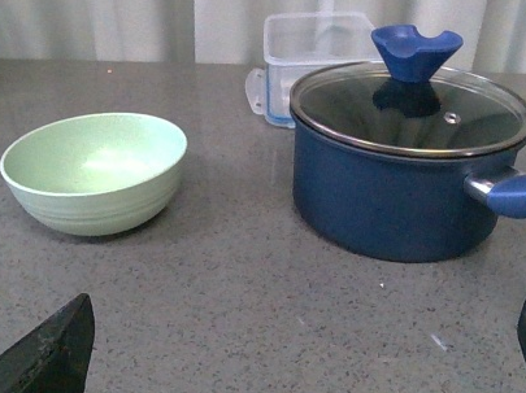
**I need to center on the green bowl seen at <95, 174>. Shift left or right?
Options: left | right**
left

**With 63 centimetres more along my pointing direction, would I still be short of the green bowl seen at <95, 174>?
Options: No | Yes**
No

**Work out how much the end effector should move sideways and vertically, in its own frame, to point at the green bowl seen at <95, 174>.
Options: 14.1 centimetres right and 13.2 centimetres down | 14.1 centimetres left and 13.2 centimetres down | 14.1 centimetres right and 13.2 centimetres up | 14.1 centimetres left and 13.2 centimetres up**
14.1 centimetres left and 13.2 centimetres down

